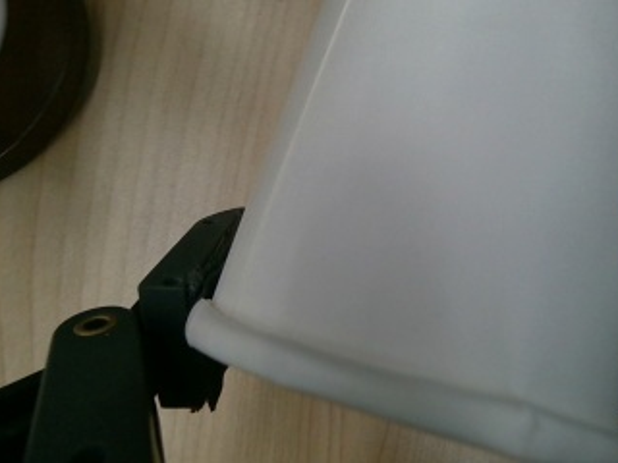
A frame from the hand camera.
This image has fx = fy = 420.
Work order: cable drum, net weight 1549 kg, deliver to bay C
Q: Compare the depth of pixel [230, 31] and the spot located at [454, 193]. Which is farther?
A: pixel [230, 31]
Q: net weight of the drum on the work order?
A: 1549 kg
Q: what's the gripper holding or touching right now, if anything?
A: A black gripper finger appears to be up against the rim of a smooth white tapered object, though a firm grip can't be confirmed.
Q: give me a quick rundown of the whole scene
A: A smooth, pale tapered object with a rolled rim fills much of the view, with black gripper parts beside it at the lower left. Part of a dark round object shows in the top left corner. Everything is seen against a light wood-grain surface.
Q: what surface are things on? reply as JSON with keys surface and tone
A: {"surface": "wood-grain", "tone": "light"}
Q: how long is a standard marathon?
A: A standard marathon is about 42.2 km long.
